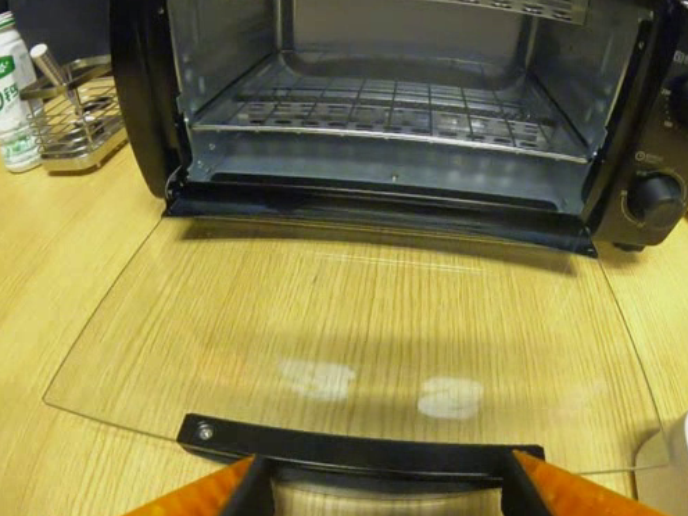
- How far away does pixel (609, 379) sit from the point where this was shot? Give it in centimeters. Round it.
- About 19 centimeters.
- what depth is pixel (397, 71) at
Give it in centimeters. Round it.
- About 38 centimeters.
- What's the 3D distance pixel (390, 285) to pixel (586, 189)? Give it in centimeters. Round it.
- About 13 centimeters.
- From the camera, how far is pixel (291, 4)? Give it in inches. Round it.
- About 14 inches.
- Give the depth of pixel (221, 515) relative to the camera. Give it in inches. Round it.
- About 4 inches.
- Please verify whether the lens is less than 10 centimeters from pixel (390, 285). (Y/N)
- N.
